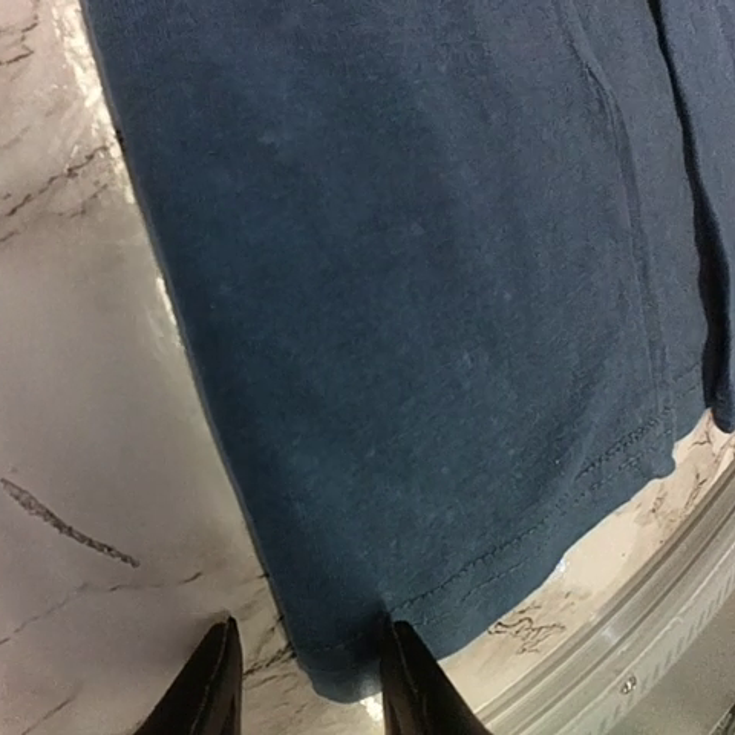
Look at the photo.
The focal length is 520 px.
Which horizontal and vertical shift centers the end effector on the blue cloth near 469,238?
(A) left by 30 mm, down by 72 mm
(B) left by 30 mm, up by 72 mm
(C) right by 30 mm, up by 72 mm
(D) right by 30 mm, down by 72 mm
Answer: C
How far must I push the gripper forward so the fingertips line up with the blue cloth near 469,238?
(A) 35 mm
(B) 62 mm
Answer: A
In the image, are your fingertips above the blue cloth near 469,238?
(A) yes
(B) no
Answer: B
